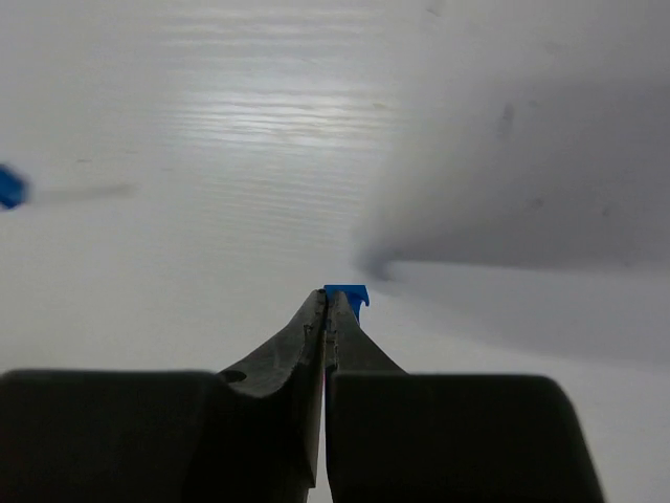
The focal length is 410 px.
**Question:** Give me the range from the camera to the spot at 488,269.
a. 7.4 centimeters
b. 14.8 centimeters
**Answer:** b

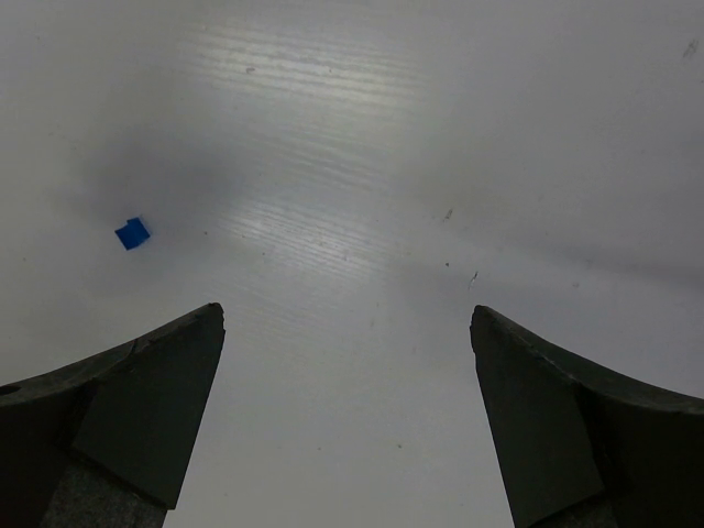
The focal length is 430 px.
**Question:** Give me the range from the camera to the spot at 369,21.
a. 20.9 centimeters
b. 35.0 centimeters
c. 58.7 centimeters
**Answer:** a

